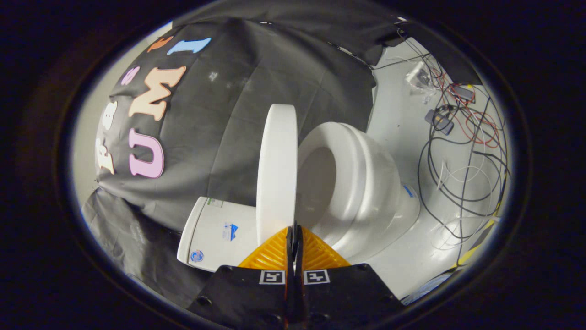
[INFO] lens-to-pale floor near (403, 115) distance (inches): 19.9
[INFO] lens-to-black cloth wall near (238, 105) distance (inches): 23.3
[INFO] the point at (180, 157) to the black cloth wall near (238, 105) straight line (inches): 16.3
[INFO] farthest of the point at (273, 185) and the point at (180, 157): point at (180, 157)
